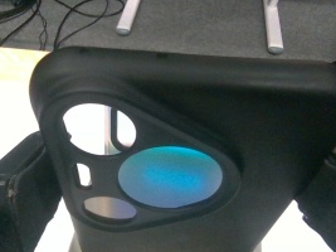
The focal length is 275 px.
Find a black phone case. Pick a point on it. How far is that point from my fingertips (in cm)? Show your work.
Where the fingertips would meet: at (168, 142), depth ~ 11.2 cm
Black phone case: at (195, 184), depth ~ 7.7 cm
Forward = object depth - fingertip depth = 7.7 - 11.2 = -3.5 cm
Right of the fingertips ~ 0.5 cm
Down from the fingertips ~ 1.0 cm
Straight-line distance = sqrt(forward**2 + right**2 + down**2) = sqrt((-3.5)**2 + 0.5**2 + 1.0**2) = 3.7 cm
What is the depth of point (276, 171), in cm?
7.3
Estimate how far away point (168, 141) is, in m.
0.068
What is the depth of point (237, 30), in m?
1.434
